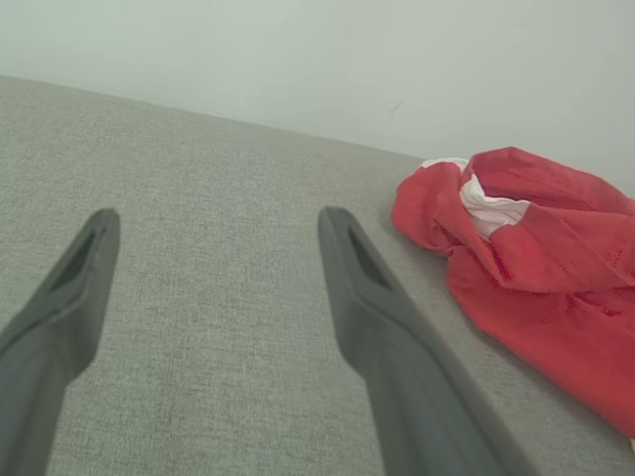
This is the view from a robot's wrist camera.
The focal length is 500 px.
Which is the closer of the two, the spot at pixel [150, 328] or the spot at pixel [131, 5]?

The spot at pixel [150, 328], it seems.

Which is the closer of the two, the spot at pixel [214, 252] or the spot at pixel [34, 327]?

The spot at pixel [34, 327], it seems.

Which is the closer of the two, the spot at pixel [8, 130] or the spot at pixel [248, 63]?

The spot at pixel [8, 130], it seems.

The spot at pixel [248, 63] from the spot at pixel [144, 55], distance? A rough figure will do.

Roughly 5 inches.

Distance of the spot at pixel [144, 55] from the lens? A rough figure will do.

About 23 inches from the camera.

